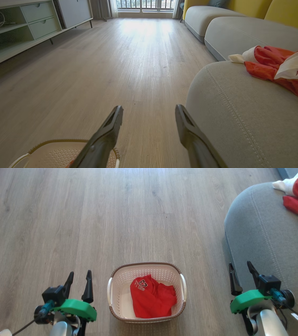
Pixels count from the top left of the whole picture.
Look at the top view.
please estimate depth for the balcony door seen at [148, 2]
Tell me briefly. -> The estimated depth of the balcony door seen at [148, 2] from the camera is 3.523 m.
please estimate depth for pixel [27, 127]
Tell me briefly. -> The estimated depth of pixel [27, 127] from the camera is 0.648 m.
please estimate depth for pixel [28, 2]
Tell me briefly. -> The estimated depth of pixel [28, 2] from the camera is 1.130 m.
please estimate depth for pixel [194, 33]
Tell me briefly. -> The estimated depth of pixel [194, 33] from the camera is 1.907 m.
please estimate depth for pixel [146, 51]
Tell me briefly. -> The estimated depth of pixel [146, 51] from the camera is 1.508 m.
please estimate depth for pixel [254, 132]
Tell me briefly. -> The estimated depth of pixel [254, 132] from the camera is 0.232 m.
